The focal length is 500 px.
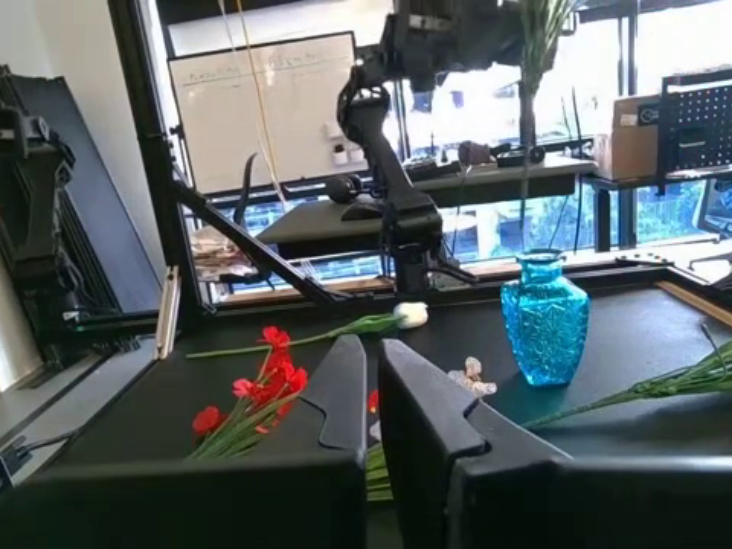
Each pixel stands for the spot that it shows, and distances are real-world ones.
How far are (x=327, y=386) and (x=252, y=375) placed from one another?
0.544 metres

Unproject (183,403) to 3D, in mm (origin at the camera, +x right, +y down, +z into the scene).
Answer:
(-206, 145, 548)

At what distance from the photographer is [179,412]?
52.9 cm

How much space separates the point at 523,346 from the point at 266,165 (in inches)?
119.46

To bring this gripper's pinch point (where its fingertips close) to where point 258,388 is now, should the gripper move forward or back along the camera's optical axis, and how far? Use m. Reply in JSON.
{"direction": "forward", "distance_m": 0.356}

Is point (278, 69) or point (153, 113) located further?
point (278, 69)

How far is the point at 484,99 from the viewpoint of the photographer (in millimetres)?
2791

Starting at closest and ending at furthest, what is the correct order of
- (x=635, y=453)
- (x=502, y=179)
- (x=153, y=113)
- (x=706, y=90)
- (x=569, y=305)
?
(x=635, y=453), (x=569, y=305), (x=153, y=113), (x=502, y=179), (x=706, y=90)

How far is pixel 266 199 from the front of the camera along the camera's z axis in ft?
10.848

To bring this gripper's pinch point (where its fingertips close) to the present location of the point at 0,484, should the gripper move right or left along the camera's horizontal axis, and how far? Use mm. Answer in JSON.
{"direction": "left", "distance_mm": 307}

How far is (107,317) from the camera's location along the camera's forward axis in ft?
2.718

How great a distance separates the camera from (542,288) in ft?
1.556

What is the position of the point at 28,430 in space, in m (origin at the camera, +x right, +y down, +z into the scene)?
(-1.610, 0.744, 2.258)

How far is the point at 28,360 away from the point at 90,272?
668mm

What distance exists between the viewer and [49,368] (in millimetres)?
2996

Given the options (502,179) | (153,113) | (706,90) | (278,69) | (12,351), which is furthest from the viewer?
(278,69)

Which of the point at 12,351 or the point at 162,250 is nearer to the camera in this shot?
the point at 162,250

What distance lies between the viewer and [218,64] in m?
3.141

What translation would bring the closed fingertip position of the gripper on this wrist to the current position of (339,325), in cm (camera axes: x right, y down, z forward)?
(-4.5, 5.5, 61.2)

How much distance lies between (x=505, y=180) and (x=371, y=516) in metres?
0.897

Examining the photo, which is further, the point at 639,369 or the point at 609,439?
the point at 639,369

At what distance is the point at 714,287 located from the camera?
65.6 centimetres

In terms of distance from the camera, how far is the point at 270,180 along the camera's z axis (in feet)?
10.858

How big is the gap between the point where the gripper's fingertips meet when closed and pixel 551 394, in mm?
425

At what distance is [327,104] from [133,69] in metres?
2.633

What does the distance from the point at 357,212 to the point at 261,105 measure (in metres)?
2.165

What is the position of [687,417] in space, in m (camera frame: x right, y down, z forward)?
(0.267, 0.119, 0.424)
